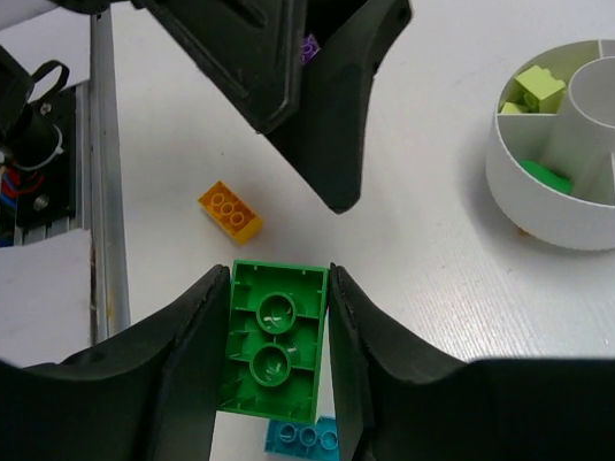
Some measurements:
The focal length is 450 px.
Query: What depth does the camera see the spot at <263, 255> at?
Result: Roughly 434 mm.
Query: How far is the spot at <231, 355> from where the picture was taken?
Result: Approximately 137 mm.
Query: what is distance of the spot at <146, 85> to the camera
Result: The depth is 578 mm.
